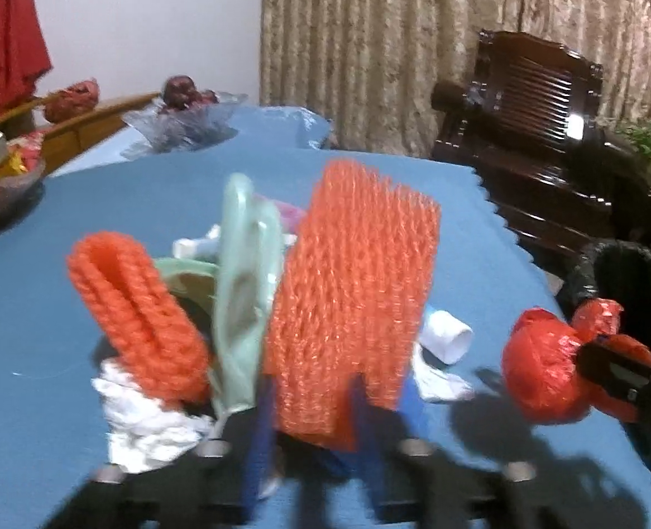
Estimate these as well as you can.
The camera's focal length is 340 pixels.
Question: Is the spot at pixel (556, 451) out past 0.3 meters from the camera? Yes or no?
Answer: no

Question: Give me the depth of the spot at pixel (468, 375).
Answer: 0.203 meters

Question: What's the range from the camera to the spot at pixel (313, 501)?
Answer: 0.136 meters

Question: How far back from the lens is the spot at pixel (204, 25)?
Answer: 1.681 meters

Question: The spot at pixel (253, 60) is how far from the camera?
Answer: 2.190 meters

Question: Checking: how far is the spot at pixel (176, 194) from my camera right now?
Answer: 0.421 meters

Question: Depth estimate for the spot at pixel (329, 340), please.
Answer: 0.125 meters

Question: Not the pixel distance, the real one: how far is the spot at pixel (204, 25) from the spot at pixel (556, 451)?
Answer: 2.411 meters

